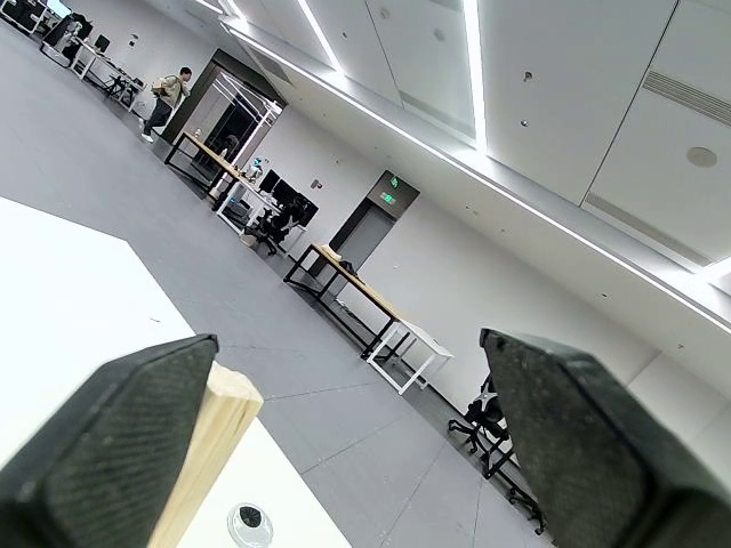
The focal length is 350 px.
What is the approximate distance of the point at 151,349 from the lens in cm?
7.5

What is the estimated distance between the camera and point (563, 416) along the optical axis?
65 millimetres

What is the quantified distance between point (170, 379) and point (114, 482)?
0.021 metres

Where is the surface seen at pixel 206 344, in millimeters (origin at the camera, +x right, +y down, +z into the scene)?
(-41, 12, 92)

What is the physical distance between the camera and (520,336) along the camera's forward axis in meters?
0.084

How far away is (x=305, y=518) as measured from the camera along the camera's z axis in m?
0.410

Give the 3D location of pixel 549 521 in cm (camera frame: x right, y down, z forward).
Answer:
(3.7, 4.4, 6.9)

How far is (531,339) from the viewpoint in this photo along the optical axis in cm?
8.1

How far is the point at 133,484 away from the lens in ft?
0.205

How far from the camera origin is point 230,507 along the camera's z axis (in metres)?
0.355

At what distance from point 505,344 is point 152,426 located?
0.079 meters

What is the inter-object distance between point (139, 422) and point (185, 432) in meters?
0.019

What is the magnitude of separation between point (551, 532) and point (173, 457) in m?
0.080

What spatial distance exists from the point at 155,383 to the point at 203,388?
24 millimetres

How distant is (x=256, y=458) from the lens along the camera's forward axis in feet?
1.448

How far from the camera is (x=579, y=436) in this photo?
0.061m

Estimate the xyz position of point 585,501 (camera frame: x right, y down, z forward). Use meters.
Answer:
(0.039, 0.035, 0.060)
